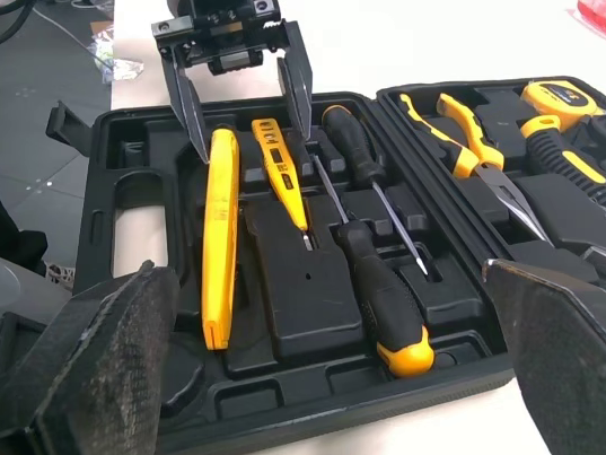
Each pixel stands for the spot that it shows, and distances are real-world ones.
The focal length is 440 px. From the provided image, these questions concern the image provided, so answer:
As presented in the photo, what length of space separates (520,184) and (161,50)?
0.228 meters

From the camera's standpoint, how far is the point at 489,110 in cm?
32.8

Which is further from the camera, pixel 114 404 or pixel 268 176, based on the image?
pixel 268 176

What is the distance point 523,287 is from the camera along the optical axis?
0.281ft

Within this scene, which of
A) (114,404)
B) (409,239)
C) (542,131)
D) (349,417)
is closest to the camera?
(114,404)

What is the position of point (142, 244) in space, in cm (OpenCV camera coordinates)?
(-9.0, 0.9, 24.6)

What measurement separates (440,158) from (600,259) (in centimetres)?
10.4

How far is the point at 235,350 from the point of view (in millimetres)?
189

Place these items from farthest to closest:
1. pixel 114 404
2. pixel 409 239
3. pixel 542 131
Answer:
pixel 542 131 > pixel 409 239 > pixel 114 404

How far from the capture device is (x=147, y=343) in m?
0.079

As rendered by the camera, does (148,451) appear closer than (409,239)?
Yes

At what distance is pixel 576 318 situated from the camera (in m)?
0.068

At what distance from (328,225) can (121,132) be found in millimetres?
152

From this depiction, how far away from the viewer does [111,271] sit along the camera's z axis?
20.0cm

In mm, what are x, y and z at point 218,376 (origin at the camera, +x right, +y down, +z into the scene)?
(-36, 62, 184)

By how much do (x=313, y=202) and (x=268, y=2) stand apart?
0.118 m

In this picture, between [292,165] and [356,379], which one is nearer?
[356,379]

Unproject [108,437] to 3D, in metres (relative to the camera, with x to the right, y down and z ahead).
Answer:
(-0.028, 0.030, 0.062)

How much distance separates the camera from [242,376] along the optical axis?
184 millimetres

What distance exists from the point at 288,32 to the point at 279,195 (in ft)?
0.335

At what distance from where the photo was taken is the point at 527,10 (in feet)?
1.818

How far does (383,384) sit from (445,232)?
9.5 centimetres

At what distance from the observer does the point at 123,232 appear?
0.248 meters
